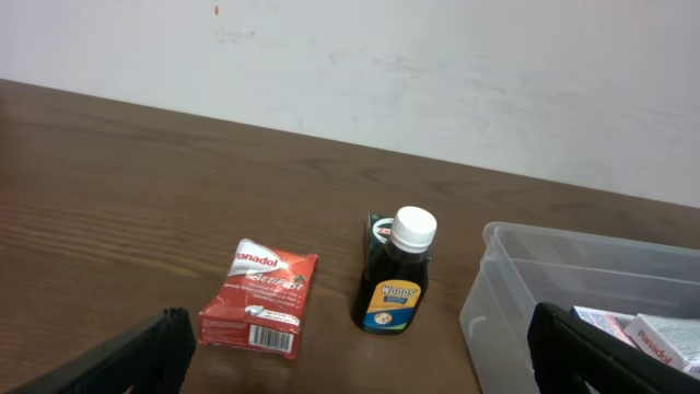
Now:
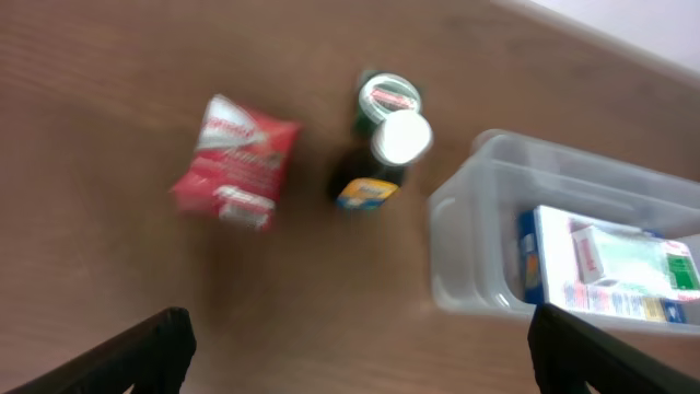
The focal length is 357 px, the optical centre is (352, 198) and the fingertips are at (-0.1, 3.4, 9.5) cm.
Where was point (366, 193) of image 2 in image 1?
[393, 301]
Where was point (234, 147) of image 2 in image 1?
[259, 273]
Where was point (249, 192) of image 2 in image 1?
[275, 311]
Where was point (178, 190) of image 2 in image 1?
[205, 314]
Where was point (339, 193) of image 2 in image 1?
[366, 310]
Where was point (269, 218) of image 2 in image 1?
[296, 337]
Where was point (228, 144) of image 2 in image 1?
[253, 271]
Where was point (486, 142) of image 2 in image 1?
[491, 237]
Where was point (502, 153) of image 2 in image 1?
[512, 247]
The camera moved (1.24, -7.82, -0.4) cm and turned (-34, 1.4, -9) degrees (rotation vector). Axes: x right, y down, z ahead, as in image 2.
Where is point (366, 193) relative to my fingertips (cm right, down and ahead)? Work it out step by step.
In image 1: (393, 301)
Lens distortion: small
With the camera's turn undone = (393, 301) rotated by (34, -1.4, 9) degrees = (385, 88)
Shift in y = 88 - 193 = -105 px
Pixels from centre = 88 - 198 = -110 px
Depth = (focal length * move down - pixels from centre * move ahead) / shift = (357 * (-7.82) - (-110) * (-0.4)) / (-105) = (-2791.74 - 44) / (-105) = -2835.74 / (-105) = 27.0 cm
Right of the camera = (x - centre x) * depth / focal length = (366 - 352) * 27.0 / 357 = 1.1 cm
Down from the camera = (y - centre y) * depth / focal length = (193 - 198) * 27.0 / 357 = -0.4 cm
Offset = (right, down, depth) - fingertips = (1.1, -0.4, 27.0) - (-0.1, 3.4, 9.5) = (1.2, -3.8, 17.5) cm
Between the fingers? no
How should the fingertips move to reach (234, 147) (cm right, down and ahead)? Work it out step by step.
In image 1: (259, 273)
Lens distortion: small
With the camera's turn undone = (259, 273) rotated by (34, -1.4, 9) degrees = (249, 35)
Shift in y = 35 - 147 = -112 px
Pixels from centre = 35 - 198 = -163 px
Depth = (focal length * move down - pixels from centre * move ahead) / shift = (357 * (-7.82) - (-163) * (-0.4)) / (-112) = (-2791.74 - 65.2) / (-112) = -2856.94 / (-112) = 25.5 cm
Right of the camera = (x - centre x) * depth / focal length = (234 - 352) * 25.5 / 357 = -8.4 cm
Down from the camera = (y - centre y) * depth / focal length = (147 - 198) * 25.5 / 357 = -3.6 cm
Offset = (right, down, depth) - fingertips = (-8.4, -3.6, 25.5) - (-0.1, 3.4, 9.5) = (-8.3, -7.0, 16.0) cm
Between the fingers? no
